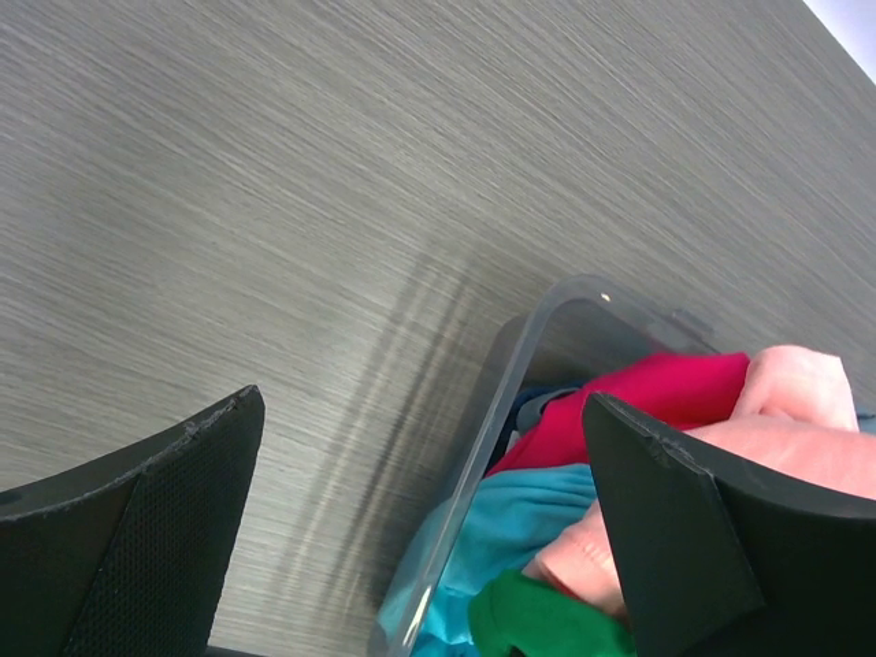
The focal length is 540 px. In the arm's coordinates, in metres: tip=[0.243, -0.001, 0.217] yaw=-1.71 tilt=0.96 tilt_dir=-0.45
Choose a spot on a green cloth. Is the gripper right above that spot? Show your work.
Green cloth: pixel (518, 612)
Spot straight below the gripper: (297, 365)
Offset right in the picture ≈ 0.086 m
Offset up in the picture ≈ -0.117 m
Picture right, in the arm's axes = (cos(yaw), sin(yaw)) = (cos(-1.71), sin(-1.71)) = (-0.139, -0.990)
Picture up, in the arm's axes = (-sin(yaw), cos(yaw)) = (0.990, -0.139)
Move = offset right * picture right + offset up * picture up = 0.086 * (-0.139, -0.990) + (-0.117) * (0.990, -0.139) = (-0.128, -0.069) m
New position = tip + move = (0.243, -0.001) + (-0.128, -0.069) = (0.115, -0.070) m
Length of the move = sqrt((-0.128)^2 + (-0.069)^2) = 0.145 m
Lined up (within 0.02 m)? 0.145 >= 0.02, so no
